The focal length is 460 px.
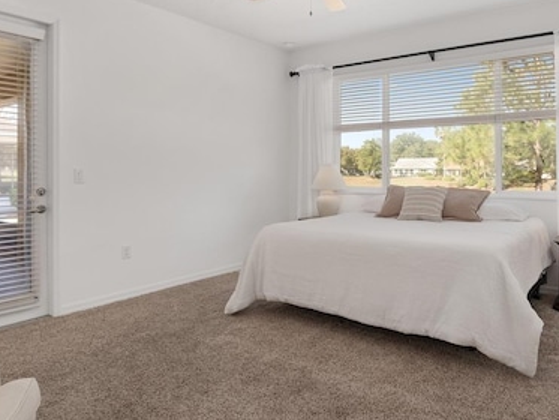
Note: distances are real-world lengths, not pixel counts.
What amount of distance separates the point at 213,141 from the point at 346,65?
1795 mm

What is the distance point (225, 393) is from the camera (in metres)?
2.38

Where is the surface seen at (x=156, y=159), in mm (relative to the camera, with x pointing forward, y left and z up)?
(4366, 1150, 485)

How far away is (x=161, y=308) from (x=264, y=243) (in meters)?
1.01

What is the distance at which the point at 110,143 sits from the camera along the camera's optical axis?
3.99m

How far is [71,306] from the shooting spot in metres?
3.80

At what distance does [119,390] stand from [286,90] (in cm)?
419

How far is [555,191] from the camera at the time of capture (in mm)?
4061

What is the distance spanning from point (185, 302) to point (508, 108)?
3.47 meters

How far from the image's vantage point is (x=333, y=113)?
215 inches

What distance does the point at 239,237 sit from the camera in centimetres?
527

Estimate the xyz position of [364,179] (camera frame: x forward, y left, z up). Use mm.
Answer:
(5325, -1003, 371)

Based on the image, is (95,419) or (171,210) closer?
(95,419)

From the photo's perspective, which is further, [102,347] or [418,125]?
[418,125]

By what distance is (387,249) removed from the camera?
9.73 ft

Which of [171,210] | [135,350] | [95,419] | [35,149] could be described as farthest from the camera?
[171,210]

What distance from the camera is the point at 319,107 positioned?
5.40 m

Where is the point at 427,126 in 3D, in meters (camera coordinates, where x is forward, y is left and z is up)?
(4.78, -1.59, 0.90)

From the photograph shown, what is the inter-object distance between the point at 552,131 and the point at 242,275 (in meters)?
3.06

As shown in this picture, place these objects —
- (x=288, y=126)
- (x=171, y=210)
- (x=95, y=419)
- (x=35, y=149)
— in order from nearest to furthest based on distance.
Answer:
(x=95, y=419), (x=35, y=149), (x=171, y=210), (x=288, y=126)

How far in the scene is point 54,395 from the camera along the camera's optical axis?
7.95 feet

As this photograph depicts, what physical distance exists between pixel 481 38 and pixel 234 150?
2804 mm
